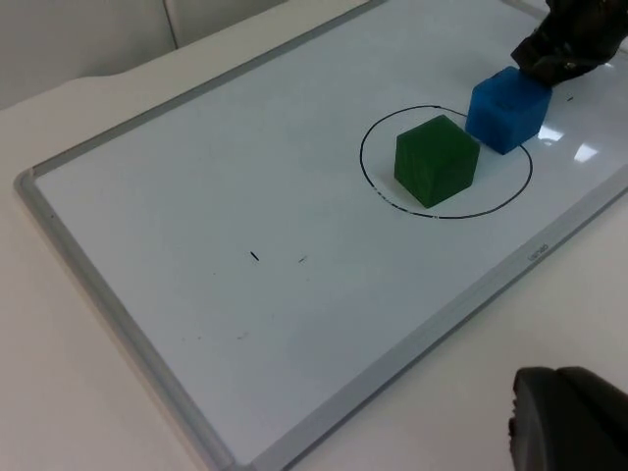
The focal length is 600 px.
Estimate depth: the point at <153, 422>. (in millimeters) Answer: About 414 millimeters.
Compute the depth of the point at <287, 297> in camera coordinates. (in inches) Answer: I'd say 18.6 inches.
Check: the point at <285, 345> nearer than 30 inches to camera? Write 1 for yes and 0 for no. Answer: 1
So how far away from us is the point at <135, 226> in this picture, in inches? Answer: Depth: 21.1 inches.
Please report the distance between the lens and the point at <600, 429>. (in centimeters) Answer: About 9.2 centimeters from the camera.
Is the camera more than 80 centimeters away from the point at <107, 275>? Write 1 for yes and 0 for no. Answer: 0
